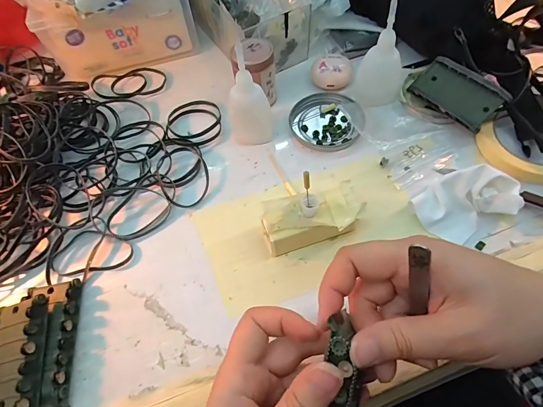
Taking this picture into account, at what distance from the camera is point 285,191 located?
1.099 feet

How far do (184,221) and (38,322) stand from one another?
0.136 m

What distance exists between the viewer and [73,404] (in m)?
0.257

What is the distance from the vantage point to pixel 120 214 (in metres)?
0.339

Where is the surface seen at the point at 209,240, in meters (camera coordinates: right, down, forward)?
(-0.057, 0.034, 0.317)

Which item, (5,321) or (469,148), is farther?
(469,148)

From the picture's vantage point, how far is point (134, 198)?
0.347 m

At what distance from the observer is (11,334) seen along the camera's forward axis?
0.270 metres

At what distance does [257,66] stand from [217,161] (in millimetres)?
105

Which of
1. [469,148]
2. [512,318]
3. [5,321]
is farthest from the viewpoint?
[469,148]

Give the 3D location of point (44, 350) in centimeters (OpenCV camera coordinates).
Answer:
(-17.1, 11.1, 26.1)

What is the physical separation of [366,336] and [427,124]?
10.16 inches

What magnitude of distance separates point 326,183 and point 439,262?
136 millimetres

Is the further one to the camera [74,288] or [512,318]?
[74,288]

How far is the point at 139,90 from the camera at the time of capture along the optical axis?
16.96 inches

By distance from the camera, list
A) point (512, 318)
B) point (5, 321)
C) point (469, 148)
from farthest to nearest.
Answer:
point (469, 148), point (5, 321), point (512, 318)

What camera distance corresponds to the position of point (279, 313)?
0.206 meters

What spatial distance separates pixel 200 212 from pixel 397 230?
0.183m

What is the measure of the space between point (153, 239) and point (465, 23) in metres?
0.382

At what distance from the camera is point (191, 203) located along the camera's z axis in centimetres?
33.9

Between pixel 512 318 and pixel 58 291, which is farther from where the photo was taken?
pixel 58 291

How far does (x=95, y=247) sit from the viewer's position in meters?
0.319

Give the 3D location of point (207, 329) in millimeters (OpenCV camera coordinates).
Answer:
(-51, 100, 276)
